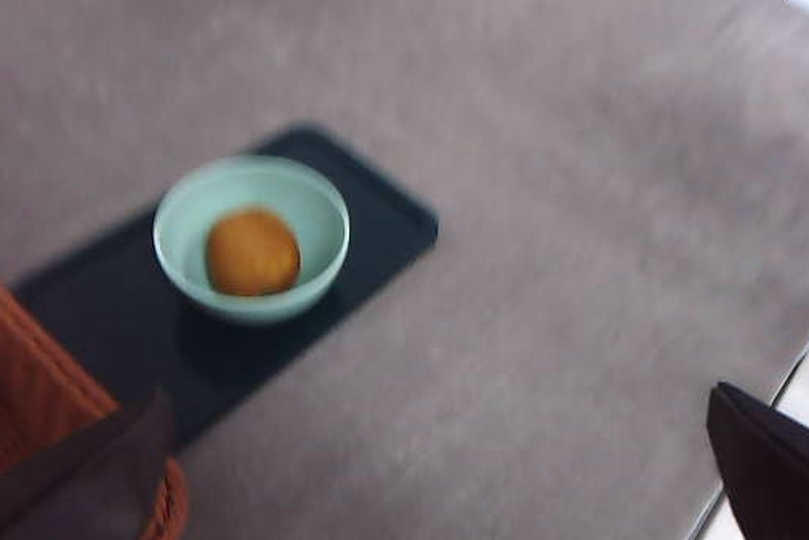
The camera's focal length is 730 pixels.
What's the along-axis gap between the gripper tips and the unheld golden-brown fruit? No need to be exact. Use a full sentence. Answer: To be level with the unheld golden-brown fruit, the gripper must still advance 33 centimetres.
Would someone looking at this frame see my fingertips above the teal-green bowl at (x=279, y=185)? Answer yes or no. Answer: No.
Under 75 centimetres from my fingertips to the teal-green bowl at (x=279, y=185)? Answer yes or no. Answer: yes
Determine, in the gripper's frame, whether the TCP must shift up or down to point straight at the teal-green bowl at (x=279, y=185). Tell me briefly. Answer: Go down.
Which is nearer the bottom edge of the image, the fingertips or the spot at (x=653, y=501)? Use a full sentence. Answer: The spot at (x=653, y=501) is closer to the bottom edge than the fingertips.
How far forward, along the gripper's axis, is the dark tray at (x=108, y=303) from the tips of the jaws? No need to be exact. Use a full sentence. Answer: In the pointing direction, the distance still to close between the jaws and the dark tray is 33 centimetres.
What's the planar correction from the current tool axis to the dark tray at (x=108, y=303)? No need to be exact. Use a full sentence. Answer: Move the gripper 22 centimetres to the left and 14 centimetres down.
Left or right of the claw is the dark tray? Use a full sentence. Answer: In this image, the dark tray sits on the gripper's left.
